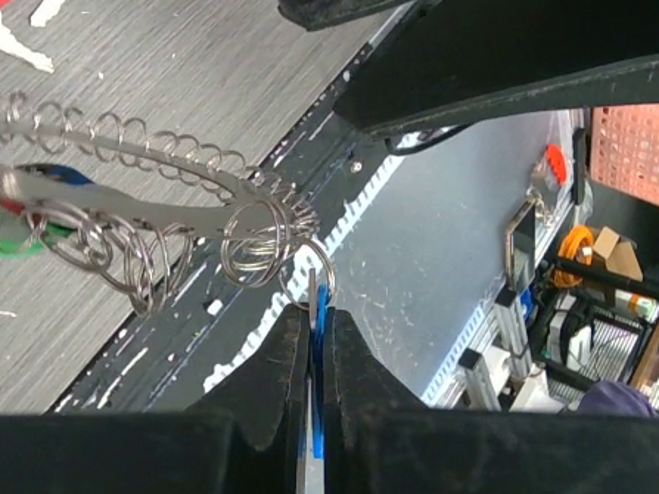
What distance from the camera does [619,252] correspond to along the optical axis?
152.73 inches

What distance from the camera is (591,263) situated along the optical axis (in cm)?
384.5

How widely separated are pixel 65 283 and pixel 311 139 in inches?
8.69

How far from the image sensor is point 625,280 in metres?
3.449

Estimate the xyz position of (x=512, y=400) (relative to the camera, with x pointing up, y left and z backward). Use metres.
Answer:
(-0.279, -0.333, -1.054)

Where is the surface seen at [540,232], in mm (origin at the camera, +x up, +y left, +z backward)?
(23, -334, -919)

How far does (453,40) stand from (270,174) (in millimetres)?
316

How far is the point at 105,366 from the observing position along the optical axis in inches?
15.00

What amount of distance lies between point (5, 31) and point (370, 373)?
27.6 centimetres

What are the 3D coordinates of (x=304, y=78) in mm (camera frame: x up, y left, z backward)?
(129, 19, -444)

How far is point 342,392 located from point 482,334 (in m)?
0.832

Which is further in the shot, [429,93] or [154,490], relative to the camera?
[429,93]

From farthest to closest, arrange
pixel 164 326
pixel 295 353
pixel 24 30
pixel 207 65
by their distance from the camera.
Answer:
pixel 164 326 > pixel 207 65 > pixel 24 30 > pixel 295 353

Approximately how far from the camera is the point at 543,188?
0.883m

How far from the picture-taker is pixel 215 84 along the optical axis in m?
0.383

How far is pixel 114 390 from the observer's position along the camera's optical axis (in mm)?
391

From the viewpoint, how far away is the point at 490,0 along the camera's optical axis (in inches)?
5.34

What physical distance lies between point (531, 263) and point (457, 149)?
13.60 inches

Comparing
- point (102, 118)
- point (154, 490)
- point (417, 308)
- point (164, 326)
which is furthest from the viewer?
point (417, 308)

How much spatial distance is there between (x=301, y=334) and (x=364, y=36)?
41.5 centimetres

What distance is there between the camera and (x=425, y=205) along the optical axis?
638 millimetres

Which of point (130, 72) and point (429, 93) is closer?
point (429, 93)

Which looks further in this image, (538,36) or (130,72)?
(130,72)
